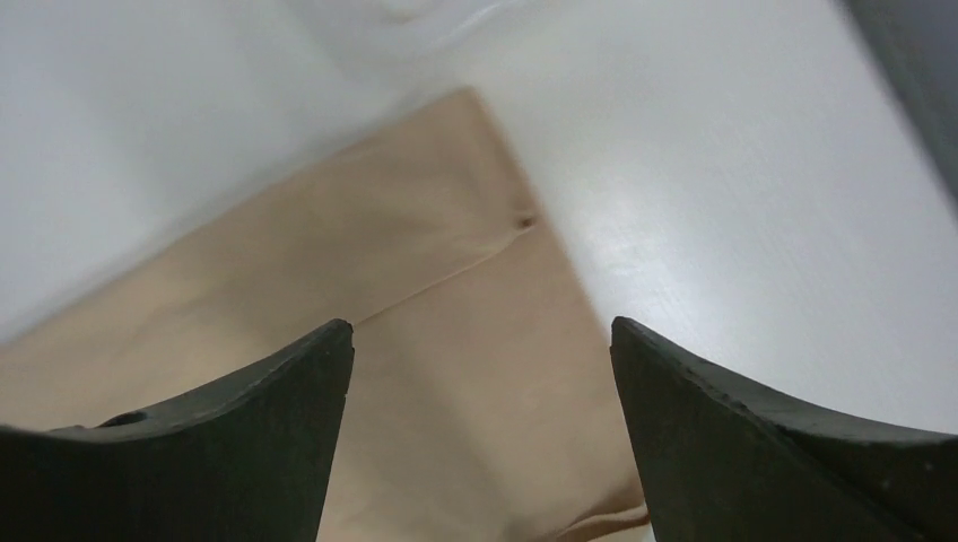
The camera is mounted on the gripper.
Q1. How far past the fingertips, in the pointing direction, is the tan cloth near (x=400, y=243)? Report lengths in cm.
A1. 12.6cm

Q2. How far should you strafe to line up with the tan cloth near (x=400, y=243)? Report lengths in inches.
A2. 2.0in left

